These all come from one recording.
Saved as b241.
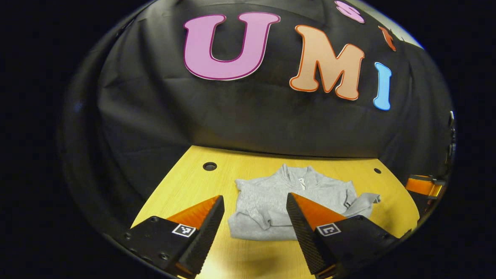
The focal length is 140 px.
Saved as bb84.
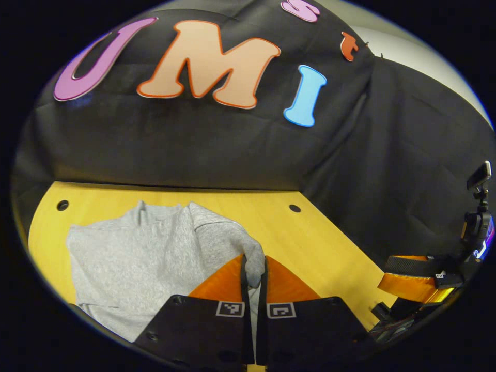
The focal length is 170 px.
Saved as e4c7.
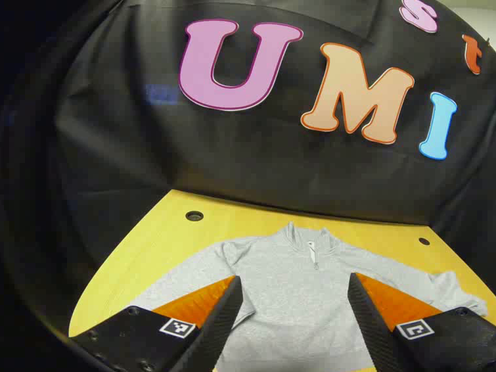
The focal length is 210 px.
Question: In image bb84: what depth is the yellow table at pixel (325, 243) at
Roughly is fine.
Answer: Its depth is about 0.47 m.

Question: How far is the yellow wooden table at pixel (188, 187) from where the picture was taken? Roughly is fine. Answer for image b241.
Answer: Around 0.36 m.

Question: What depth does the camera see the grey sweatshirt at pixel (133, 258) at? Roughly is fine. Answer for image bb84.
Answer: I'd say 0.24 m.

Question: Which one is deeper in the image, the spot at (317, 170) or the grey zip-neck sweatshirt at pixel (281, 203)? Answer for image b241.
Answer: It's the spot at (317, 170).

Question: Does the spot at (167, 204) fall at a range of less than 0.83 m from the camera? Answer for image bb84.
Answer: yes

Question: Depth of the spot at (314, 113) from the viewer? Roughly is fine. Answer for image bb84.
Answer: 0.51 m.

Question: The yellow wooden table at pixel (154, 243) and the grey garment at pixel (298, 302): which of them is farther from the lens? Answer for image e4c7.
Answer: The yellow wooden table, I'd say.

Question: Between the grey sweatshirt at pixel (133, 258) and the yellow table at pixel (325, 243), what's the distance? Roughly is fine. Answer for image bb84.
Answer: Best guess: 0.53 m.

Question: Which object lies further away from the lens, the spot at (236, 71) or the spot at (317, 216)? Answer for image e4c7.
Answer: That would be the spot at (317, 216).

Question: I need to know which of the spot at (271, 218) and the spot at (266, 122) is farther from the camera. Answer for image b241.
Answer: The spot at (266, 122) is the farther one.

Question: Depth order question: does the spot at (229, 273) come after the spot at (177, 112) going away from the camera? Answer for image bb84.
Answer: no

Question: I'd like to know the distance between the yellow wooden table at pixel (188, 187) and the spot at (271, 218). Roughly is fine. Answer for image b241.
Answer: Looks like 0.26 m.

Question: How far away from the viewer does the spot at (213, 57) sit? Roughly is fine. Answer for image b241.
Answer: 0.35 m from the camera.

